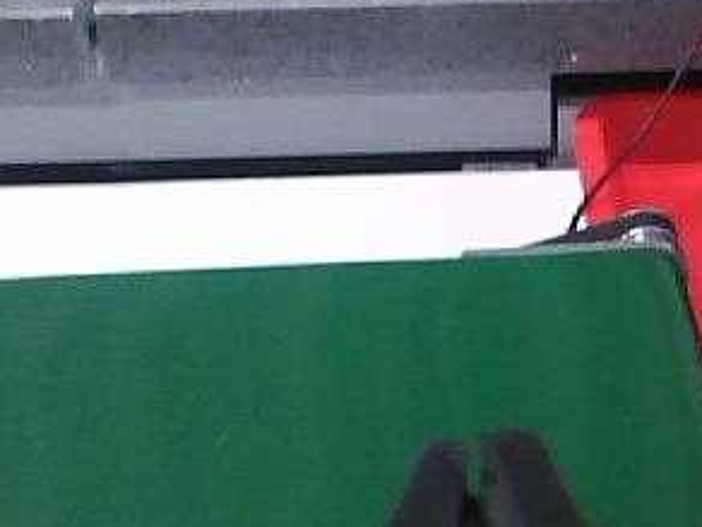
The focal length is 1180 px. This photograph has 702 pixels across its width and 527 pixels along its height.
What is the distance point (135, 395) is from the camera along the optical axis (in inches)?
14.70

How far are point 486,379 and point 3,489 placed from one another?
140 mm

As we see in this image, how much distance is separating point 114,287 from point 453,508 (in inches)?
13.31

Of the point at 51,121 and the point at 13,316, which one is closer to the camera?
the point at 13,316

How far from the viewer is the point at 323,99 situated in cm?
60.3

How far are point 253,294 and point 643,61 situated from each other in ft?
0.828

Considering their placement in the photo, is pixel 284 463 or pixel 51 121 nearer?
pixel 284 463

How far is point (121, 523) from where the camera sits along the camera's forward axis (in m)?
0.330

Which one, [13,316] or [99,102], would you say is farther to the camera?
[99,102]

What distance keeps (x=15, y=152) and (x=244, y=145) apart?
0.393ft

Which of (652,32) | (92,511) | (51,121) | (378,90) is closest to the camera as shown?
(92,511)

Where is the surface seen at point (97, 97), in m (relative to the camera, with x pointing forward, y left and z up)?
(0.607, 0.126, 0.083)

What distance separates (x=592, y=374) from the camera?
35.9 cm

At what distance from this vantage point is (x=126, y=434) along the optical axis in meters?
0.359

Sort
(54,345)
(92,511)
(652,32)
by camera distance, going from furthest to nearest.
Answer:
(652,32)
(54,345)
(92,511)

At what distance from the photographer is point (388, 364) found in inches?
14.69

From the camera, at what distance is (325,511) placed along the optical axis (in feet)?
1.068

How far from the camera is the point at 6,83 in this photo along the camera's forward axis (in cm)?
59.9

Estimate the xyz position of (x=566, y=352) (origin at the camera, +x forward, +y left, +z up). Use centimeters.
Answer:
(36.9, -6.8, -2.8)

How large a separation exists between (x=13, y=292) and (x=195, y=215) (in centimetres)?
18.3

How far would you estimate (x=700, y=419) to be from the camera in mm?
338

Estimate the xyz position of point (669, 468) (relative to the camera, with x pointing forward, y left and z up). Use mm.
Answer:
(323, -88, -56)
